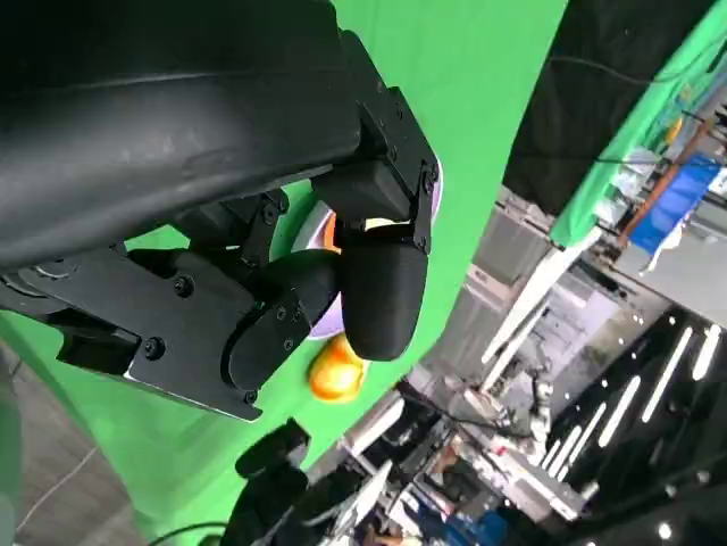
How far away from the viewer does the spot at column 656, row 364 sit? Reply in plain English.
The depth is 14.8 feet.
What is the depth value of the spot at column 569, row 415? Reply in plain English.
Looks like 16.4 feet.
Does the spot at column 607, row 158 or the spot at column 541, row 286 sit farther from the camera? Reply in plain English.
It would be the spot at column 541, row 286.
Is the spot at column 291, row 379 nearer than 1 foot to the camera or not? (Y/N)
N
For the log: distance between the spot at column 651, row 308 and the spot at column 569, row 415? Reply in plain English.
Roughly 4.8 feet.
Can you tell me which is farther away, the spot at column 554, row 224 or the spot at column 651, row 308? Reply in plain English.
It's the spot at column 651, row 308.
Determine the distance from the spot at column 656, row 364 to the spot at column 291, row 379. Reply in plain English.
Around 16.7 feet, point to point.
